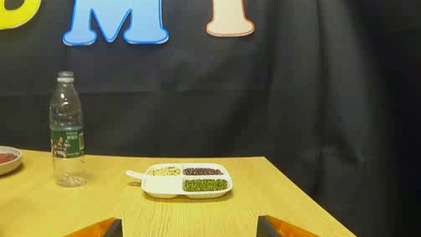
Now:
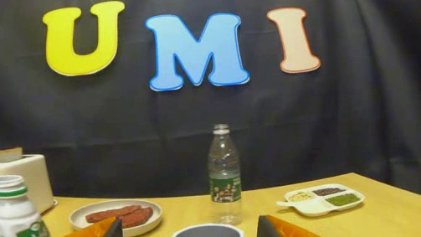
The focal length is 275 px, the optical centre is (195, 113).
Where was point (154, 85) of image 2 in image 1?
[67, 39]
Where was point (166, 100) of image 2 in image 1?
[79, 56]
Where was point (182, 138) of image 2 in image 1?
[89, 94]
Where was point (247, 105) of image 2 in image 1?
[162, 66]
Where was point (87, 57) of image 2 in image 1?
[13, 12]
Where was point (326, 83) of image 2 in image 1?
[261, 51]
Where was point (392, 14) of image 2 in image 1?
out of view
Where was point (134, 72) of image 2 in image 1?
[53, 27]
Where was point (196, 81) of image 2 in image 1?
[109, 37]
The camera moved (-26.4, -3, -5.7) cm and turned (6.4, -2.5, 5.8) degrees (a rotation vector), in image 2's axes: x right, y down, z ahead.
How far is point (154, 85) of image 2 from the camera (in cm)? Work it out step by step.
Same point in image 1: (67, 39)
Lens distortion: too large to triangulate
Depth by eye ~ 90.5 cm
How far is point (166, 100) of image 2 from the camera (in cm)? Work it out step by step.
Same point in image 1: (79, 56)
Lens distortion: too large to triangulate
Depth by eye ~ 90.5 cm
